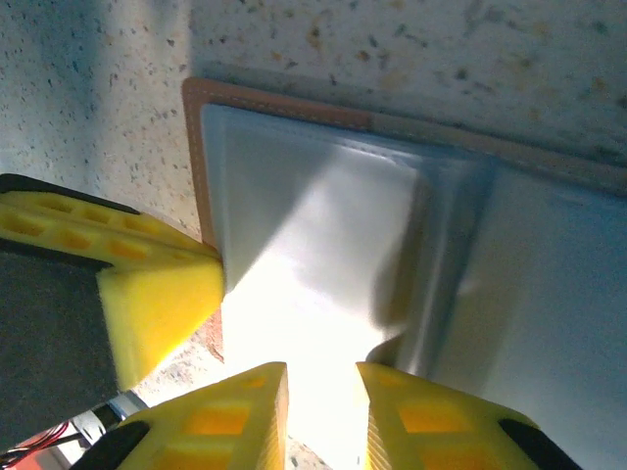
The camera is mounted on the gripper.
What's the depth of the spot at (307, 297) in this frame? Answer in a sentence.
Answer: The camera's distance to the spot at (307, 297) comes out to 10.0 centimeters.
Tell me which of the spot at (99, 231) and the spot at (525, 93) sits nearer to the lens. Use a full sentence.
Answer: From the camera's viewpoint, the closer of the spot at (99, 231) and the spot at (525, 93) is the spot at (525, 93).
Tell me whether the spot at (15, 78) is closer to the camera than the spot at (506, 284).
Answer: No
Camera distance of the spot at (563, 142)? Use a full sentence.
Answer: Seen from the camera, the spot at (563, 142) lies at a depth of 6.2 centimeters.
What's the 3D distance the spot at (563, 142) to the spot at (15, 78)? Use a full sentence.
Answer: The distance from the spot at (563, 142) to the spot at (15, 78) is 23.1 centimeters.
